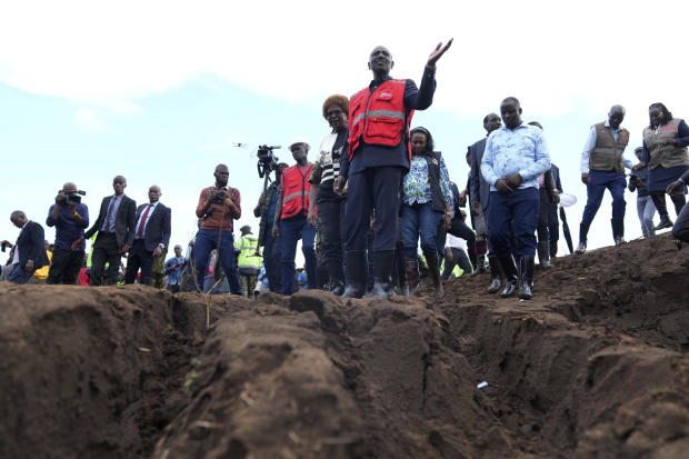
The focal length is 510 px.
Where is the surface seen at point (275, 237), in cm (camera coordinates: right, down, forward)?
(-86, 10, 632)

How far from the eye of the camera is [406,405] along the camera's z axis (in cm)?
232

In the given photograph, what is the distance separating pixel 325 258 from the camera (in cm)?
513

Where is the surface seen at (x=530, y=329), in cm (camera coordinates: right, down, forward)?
(116, 62, 317)

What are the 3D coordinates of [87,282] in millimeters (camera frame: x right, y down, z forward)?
(-5076, 1052, 10055)

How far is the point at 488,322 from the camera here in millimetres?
3635

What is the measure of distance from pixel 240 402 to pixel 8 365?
2.68 feet

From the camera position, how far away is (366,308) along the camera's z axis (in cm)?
286

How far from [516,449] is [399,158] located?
7.29 ft

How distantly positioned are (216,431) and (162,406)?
745mm

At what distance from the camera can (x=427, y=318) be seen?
2879 mm

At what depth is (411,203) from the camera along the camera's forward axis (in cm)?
514

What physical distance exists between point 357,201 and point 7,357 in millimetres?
2656

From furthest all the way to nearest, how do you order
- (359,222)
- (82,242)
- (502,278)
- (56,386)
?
(82,242) > (502,278) > (359,222) > (56,386)

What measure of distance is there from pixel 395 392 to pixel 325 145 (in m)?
3.26

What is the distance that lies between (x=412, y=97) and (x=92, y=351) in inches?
108

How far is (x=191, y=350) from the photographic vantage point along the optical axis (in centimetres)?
265

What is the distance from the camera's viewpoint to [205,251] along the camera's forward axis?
256 inches

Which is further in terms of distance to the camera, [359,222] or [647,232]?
[647,232]

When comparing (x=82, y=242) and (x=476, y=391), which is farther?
(x=82, y=242)

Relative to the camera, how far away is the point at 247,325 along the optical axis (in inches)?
93.4

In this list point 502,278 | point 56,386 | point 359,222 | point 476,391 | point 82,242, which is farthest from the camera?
point 82,242

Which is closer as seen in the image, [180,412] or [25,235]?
[180,412]
